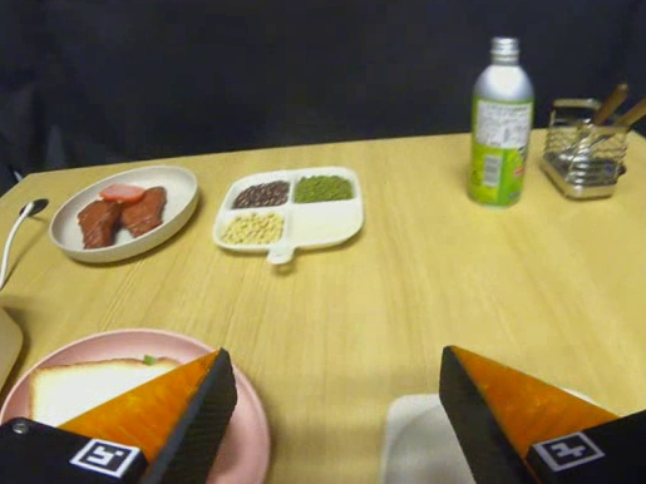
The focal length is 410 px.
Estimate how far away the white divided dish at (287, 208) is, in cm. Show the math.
Physical size ~ 17.2 cm
Opposite edges: (214, 224), (363, 210)
Size in pixels = sqrt((363 - 214)**2 + (224 - 210)**2) = 150 px
Distance from the camera = focal length * physical size / size in pixels = 410 * 17.2 / 150 = 47.0 cm
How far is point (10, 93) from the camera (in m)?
0.771
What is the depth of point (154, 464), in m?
0.068
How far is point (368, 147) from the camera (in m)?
0.654
